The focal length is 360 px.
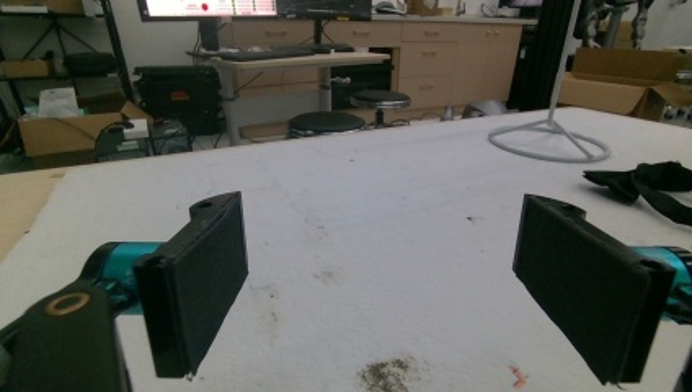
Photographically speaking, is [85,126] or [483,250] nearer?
[483,250]

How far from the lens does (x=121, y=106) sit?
2311 mm

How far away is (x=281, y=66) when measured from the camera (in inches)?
55.63

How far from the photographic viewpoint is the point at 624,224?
269 mm

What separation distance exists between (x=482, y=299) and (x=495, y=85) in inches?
116.68

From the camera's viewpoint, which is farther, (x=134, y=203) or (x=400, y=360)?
(x=134, y=203)

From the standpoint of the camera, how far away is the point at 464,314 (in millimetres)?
186

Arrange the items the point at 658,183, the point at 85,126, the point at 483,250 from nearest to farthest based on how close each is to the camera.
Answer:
the point at 483,250 < the point at 658,183 < the point at 85,126

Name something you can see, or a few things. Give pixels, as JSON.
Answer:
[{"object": "bow tie", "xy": [650, 180]}]

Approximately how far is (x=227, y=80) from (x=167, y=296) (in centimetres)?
179.2

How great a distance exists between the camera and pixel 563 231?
0.081m

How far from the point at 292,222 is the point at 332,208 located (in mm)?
38

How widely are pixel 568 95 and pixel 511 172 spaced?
6.264ft

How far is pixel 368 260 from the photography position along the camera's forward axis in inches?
8.98

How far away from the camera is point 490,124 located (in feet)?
1.770

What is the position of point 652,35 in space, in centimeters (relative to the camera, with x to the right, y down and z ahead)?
(226.1, -119.1, 260.4)

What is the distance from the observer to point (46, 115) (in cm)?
202.3

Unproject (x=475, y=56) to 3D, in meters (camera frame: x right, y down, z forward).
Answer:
(0.956, -1.033, 2.607)
